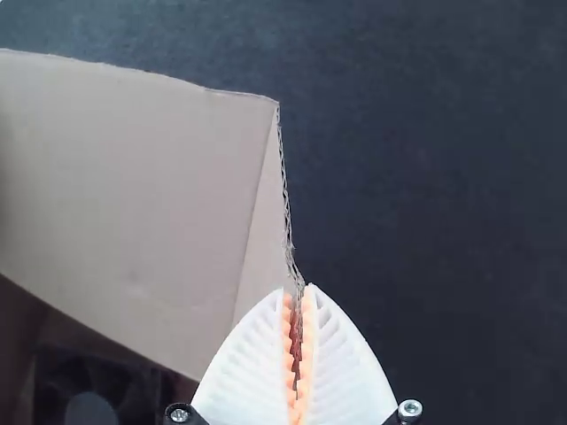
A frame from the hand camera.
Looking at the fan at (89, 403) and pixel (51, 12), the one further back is pixel (51, 12).
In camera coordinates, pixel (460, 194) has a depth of 32.7 centimetres.
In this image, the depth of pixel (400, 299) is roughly 30.0 centimetres.
